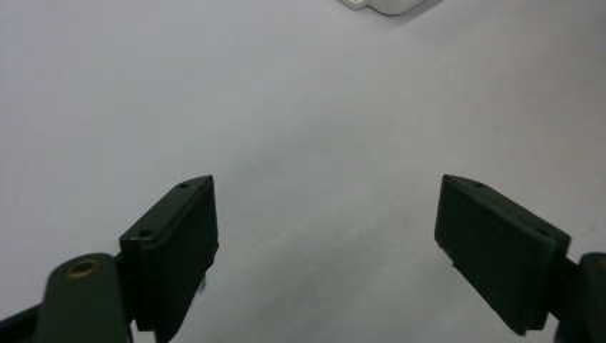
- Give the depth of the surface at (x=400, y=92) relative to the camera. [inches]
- 6.9 in.
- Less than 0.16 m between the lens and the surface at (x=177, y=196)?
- Yep.
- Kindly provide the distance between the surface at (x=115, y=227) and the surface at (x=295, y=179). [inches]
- 3.4 in.
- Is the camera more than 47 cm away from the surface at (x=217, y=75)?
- Nope.
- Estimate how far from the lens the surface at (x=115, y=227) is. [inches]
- 5.7 in.
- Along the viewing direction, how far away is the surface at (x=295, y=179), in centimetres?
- 15.2 cm.
